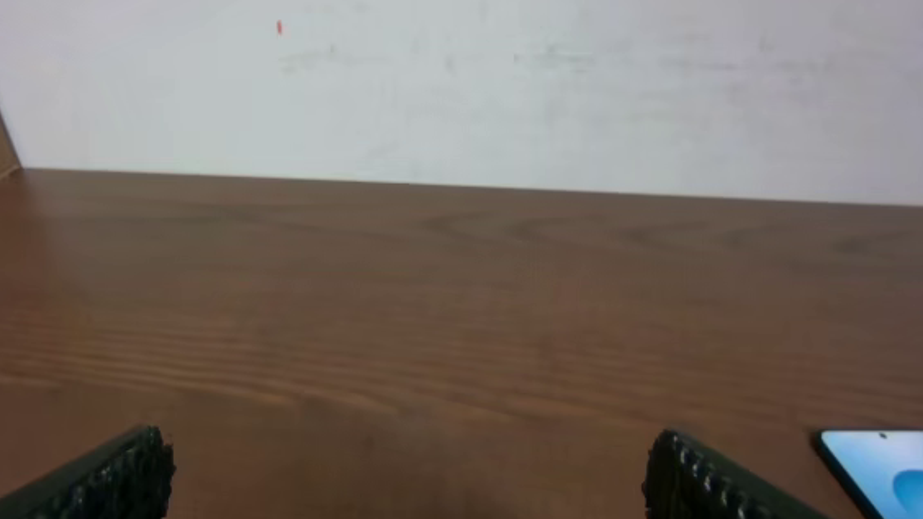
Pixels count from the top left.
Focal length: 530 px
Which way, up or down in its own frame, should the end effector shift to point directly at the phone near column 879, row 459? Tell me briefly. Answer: Shift down.
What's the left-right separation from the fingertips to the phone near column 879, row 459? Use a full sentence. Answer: The side-to-side move that centers the gripper on the phone near column 879, row 459 is 9.9 inches right.
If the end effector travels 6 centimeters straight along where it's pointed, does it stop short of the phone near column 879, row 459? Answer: Yes.
